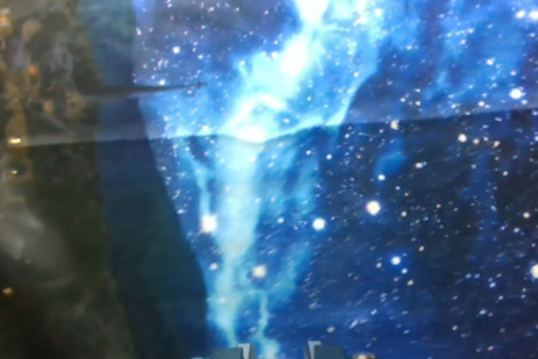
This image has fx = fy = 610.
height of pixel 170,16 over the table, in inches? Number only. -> 0.0
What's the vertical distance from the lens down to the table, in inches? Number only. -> 17.6
